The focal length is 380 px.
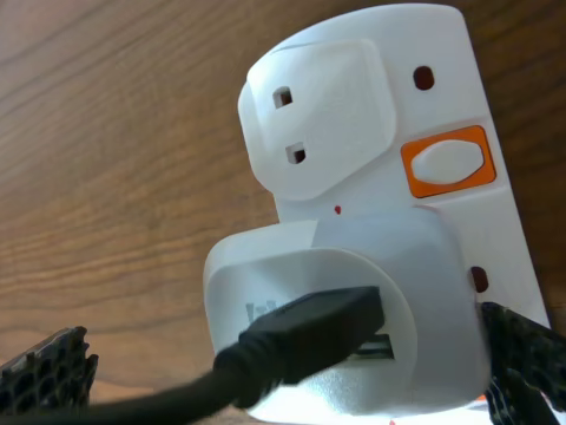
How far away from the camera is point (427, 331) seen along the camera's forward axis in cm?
7.6

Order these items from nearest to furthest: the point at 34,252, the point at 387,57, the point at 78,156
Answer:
the point at 387,57 → the point at 78,156 → the point at 34,252

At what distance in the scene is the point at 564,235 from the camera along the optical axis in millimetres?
110

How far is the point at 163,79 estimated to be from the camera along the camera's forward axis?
176 millimetres

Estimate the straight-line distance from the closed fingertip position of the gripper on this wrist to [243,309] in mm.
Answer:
11

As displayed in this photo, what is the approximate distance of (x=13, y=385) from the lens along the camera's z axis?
6.6 cm

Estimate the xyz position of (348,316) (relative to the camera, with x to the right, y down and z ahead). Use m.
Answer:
(0.011, 0.017, 0.063)

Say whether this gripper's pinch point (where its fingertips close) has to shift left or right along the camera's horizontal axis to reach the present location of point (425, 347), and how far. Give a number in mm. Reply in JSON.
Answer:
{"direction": "right", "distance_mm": 33}

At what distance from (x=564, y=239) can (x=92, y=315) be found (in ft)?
0.720

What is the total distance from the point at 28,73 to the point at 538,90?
265mm

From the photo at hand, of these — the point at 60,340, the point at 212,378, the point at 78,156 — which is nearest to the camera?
the point at 212,378

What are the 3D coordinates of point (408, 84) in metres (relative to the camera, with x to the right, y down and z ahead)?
(0.033, -0.034, 0.102)

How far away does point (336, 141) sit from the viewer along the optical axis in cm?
10.9

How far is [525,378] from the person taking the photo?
75 millimetres

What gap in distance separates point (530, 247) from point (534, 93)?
0.044m

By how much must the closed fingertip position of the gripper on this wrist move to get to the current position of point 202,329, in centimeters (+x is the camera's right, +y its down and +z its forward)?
(-3.2, 2.0, 8.0)

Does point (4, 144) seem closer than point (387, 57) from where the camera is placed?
No

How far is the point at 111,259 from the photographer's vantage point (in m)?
0.202

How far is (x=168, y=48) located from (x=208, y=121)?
0.042 m

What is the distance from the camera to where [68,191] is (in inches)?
8.52

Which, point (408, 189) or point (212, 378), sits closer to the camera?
point (212, 378)

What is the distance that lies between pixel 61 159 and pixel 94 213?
1.68 inches

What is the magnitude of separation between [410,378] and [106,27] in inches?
8.21

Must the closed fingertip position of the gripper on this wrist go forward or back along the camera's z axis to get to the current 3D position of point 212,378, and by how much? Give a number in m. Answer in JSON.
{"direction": "back", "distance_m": 0.048}

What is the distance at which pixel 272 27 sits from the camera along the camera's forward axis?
0.484ft

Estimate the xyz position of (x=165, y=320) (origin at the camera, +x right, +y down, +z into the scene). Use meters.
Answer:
(-0.058, 0.053, 0.185)

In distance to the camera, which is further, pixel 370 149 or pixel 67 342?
pixel 370 149
